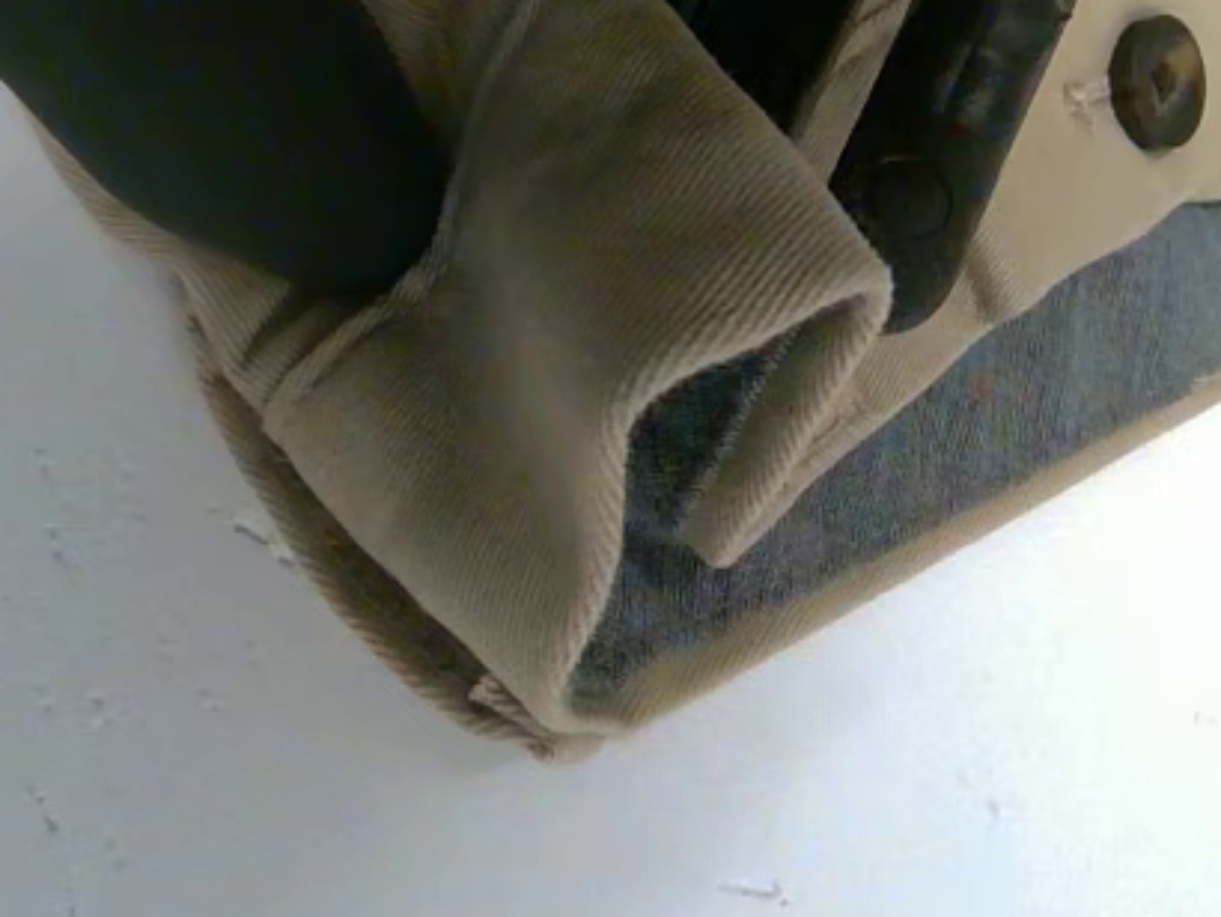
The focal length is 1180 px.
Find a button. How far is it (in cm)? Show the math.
Position in the image: (1159, 84)
Edge pixels: (1112, 83), (1204, 83)
Apparent size = 1204 - 1112 = 92 px
True size: about 1.3 cm
Distance = focal length * true size / apparent size = 1180 * 1.3 / 92 = 16.7 cm
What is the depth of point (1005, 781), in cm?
14.0
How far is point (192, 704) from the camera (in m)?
0.11
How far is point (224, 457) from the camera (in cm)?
11.6
